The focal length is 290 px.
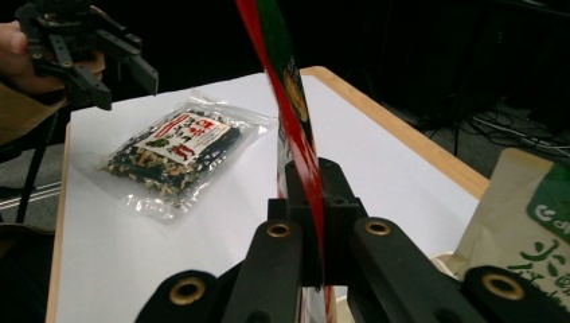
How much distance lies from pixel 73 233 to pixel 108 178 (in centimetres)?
8.3

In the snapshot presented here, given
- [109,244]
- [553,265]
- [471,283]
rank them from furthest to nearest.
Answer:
[109,244] → [553,265] → [471,283]

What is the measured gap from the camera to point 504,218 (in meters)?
0.233

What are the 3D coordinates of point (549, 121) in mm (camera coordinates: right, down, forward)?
(1553, -233, 1704)

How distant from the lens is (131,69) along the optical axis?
0.994 ft

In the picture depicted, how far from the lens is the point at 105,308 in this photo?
0.287 m

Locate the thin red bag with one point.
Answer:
(287,86)

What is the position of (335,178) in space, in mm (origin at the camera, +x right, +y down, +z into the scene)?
(16, 5, 92)

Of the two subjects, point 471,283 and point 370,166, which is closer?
point 471,283

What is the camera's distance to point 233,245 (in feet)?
1.121

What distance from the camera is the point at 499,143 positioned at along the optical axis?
5.268ft

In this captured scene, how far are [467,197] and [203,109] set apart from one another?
0.451m

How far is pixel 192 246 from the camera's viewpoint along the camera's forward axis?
1.117 feet

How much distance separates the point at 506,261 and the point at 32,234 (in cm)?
60.7

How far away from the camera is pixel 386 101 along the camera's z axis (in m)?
1.826

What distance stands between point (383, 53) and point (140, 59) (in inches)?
58.21

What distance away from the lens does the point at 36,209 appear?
122.2 cm

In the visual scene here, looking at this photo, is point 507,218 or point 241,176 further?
point 241,176
